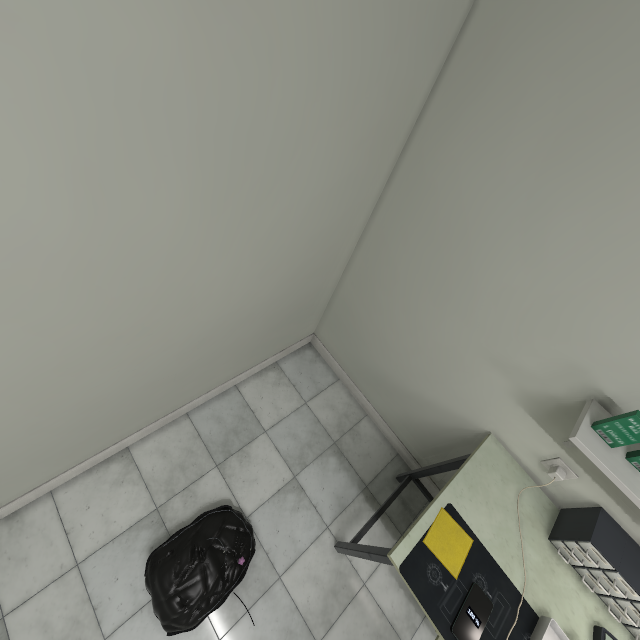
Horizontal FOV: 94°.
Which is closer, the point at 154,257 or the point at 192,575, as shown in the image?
the point at 154,257

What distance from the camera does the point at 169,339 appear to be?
107.3 cm

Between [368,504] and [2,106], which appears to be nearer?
[2,106]

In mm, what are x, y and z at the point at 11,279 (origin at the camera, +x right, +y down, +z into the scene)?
(-608, -80, 584)

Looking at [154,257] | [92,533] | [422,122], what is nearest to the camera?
[154,257]

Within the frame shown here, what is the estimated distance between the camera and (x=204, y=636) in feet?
4.075

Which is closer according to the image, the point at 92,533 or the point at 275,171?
the point at 275,171

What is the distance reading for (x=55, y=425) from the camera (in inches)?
40.74

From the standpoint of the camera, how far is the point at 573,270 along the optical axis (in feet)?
2.788

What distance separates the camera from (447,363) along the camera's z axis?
132.7 cm

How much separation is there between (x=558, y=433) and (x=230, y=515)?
143.8 cm

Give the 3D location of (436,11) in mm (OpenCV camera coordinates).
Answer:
(287, -761, 730)

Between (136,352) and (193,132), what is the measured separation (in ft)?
2.435

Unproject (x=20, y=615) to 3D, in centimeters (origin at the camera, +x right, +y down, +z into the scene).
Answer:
(-115.8, 114.3, 114.5)

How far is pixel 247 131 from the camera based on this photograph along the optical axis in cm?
65.8

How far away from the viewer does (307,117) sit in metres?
0.728

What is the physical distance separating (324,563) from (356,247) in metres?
1.588

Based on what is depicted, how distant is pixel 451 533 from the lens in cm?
101.8

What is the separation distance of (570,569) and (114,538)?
6.052 feet

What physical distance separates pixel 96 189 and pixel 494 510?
1536 mm

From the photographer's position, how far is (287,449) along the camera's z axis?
173.4cm

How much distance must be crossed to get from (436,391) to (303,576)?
3.626 ft

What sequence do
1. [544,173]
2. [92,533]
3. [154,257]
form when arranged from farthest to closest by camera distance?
[92,533], [544,173], [154,257]
